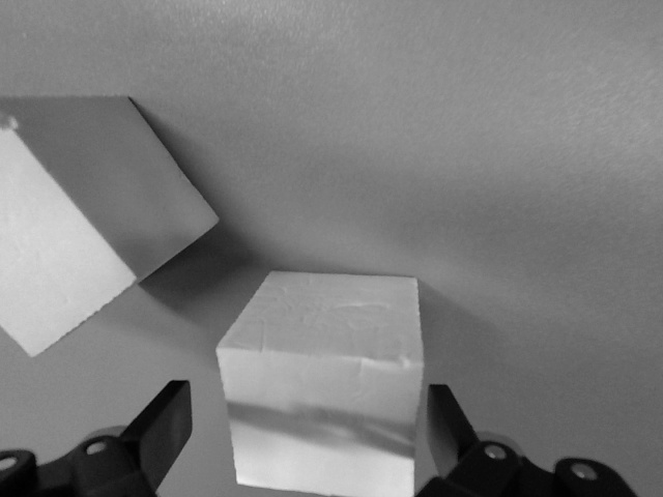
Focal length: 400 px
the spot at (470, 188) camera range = 0.15 metres
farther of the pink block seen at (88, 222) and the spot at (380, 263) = the spot at (380, 263)
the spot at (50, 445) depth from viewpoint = 0.25 metres
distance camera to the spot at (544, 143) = 0.14 metres
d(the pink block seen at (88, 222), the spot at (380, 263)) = 0.11 metres
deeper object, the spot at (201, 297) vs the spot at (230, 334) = the spot at (201, 297)
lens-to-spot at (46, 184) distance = 0.11 metres
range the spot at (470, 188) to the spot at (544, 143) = 0.03 metres
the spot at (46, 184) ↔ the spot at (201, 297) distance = 0.09 metres
